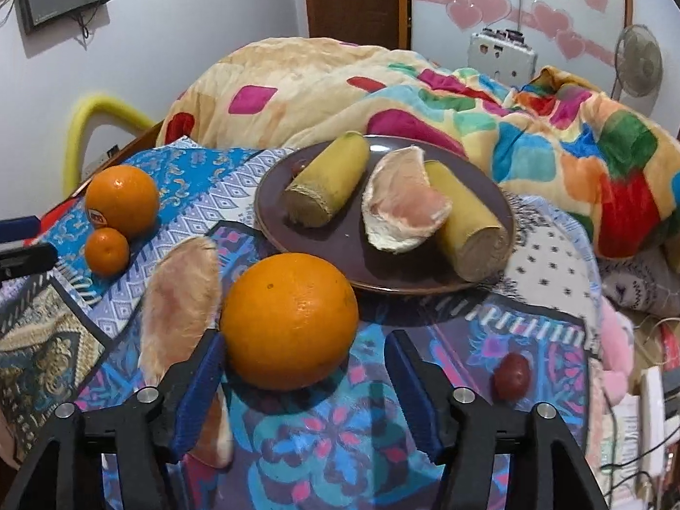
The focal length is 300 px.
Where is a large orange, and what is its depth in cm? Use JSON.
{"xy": [288, 320], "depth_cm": 10.7}
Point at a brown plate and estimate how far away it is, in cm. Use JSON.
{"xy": [419, 271], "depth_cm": 16.4}
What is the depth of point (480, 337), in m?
0.143
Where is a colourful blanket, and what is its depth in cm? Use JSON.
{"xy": [378, 97], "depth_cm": 39.5}
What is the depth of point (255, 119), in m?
0.493
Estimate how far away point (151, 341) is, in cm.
12.1
